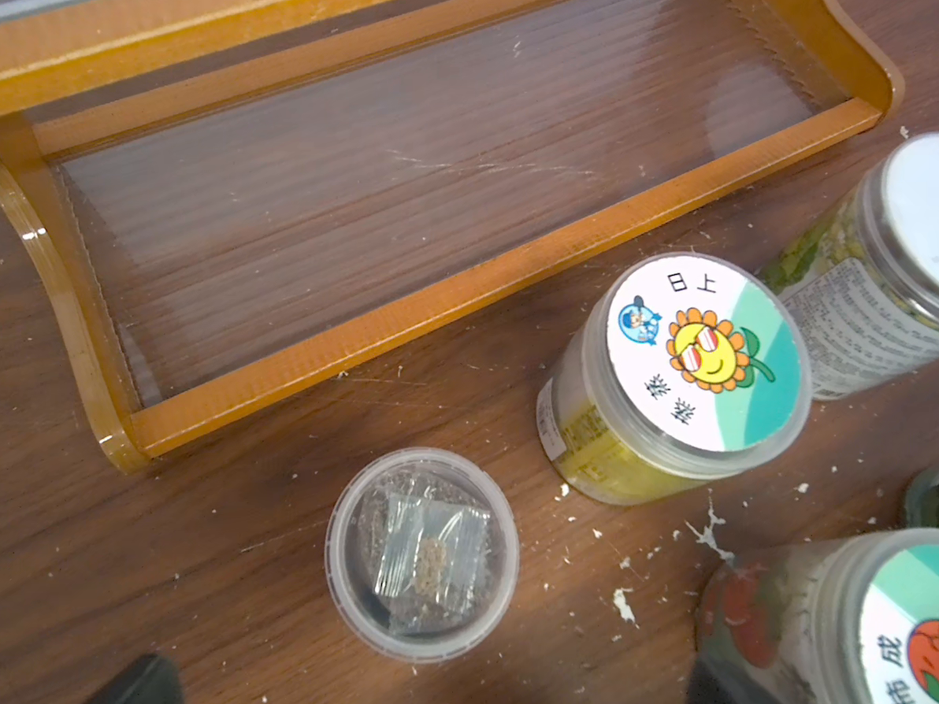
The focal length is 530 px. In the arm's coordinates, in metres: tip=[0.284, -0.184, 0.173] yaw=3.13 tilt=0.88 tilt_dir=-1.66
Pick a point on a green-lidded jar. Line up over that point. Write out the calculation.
Green-lidded jar: at (673, 395)
Where the gripper would land: (399, 640)
Gap right in the image ≈ 0.098 m
Gap up in the image ≈ 0.075 m
Image right, in the arm's axes = (cos(yaw), sin(yaw)) = (cos(3.13), sin(3.13)) = (-1.000, 0.012)
Image up, in the arm's axes = (-sin(yaw), cos(yaw)) = (-0.012, -1.000)
Move = gap right × image right + gap up × image up = 0.098 × (-1.000, 0.012) + 0.075 × (-0.012, -1.000) = (-0.099, -0.074) m
New position = tip + move = (0.284, -0.184) + (-0.099, -0.074) = (0.185, -0.258) m
Distance to move = √((-0.099)² + (-0.074)²) = 0.124 m
Lined up before the move (within 0.02 m)? 0.124 ≥ 0.02, so no
